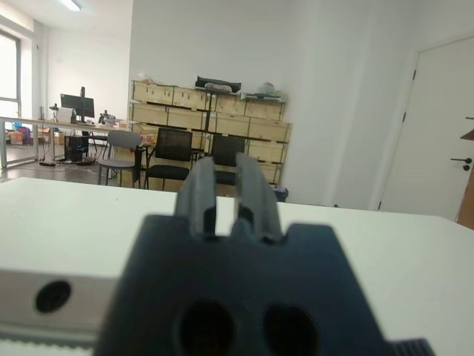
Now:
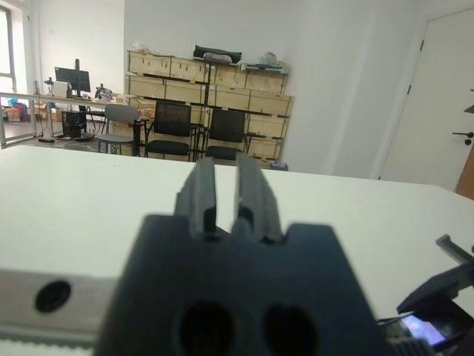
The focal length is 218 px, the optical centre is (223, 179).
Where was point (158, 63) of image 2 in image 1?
[162, 92]
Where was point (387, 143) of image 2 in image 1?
[386, 168]
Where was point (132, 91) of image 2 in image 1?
[136, 118]
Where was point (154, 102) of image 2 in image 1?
[156, 128]
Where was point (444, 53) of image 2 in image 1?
[436, 82]
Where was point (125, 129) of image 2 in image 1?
[127, 154]
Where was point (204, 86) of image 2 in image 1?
[205, 113]
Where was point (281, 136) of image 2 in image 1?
[281, 160]
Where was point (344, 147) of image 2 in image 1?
[343, 172]
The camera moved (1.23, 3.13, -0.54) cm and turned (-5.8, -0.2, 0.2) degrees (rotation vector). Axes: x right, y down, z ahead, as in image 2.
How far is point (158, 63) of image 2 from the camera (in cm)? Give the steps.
In image 1: (162, 92)
Lens distortion: small
Corrected for the turn = (162, 92) rotated by (5.8, 0.2, -0.2) degrees = (160, 66)
Disparity in y = 66 - 63 = 3 px, too small to triangulate
Depth ≈ 273.4 cm
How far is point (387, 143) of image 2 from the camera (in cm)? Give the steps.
In image 1: (386, 168)
Lens distortion: small
Corrected for the turn = (386, 168) rotated by (5.8, 0.2, -0.2) degrees = (389, 145)
Disparity in x = 389 - 387 = 2 px, too small to triangulate
Depth ≈ 268.4 cm
